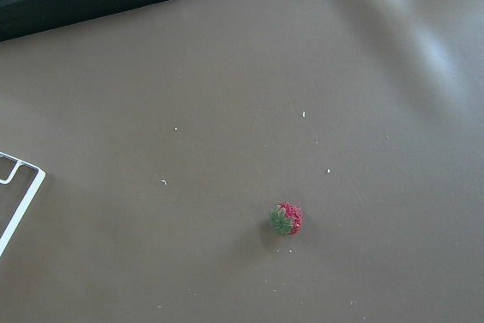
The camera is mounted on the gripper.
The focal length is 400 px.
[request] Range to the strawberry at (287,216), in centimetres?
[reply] 38.6 centimetres
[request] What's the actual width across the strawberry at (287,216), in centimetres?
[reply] 3.1 centimetres
